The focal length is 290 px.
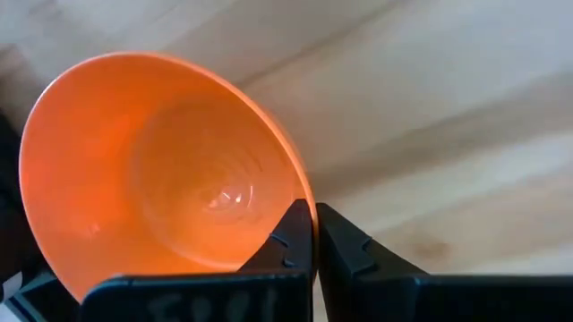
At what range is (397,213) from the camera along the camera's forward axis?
15.2 centimetres

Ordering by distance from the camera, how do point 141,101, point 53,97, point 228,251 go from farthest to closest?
point 228,251, point 141,101, point 53,97

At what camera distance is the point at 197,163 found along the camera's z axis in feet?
0.466

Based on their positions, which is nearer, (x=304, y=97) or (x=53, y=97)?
(x=53, y=97)

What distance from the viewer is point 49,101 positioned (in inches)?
4.09

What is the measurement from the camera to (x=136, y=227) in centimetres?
14.4

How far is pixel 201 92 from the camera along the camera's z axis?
12.6 centimetres

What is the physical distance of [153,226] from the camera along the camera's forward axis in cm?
14.7

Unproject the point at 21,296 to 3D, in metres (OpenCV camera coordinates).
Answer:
(-0.171, 0.085, 0.184)

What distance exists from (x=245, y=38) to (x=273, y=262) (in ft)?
0.348

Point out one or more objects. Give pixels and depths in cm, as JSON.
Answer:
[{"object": "orange-red mini bowl", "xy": [162, 170], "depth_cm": 14.4}]

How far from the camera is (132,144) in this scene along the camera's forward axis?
137 millimetres

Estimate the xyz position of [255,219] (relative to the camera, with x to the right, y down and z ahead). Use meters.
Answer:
(-0.016, 0.028, 0.143)

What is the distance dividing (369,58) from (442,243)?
0.105 meters

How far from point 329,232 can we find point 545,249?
142mm

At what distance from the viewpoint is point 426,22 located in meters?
0.121

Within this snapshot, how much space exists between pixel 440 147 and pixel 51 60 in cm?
20.0
